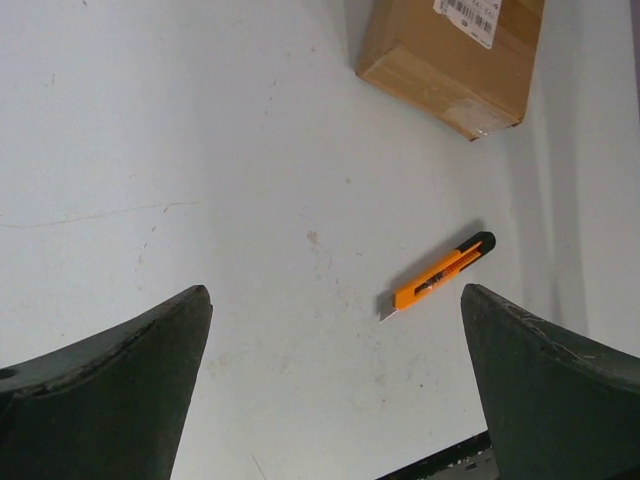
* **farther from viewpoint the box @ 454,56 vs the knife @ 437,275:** knife
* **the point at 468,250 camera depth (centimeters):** 50
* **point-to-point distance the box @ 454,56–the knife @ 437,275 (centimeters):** 23
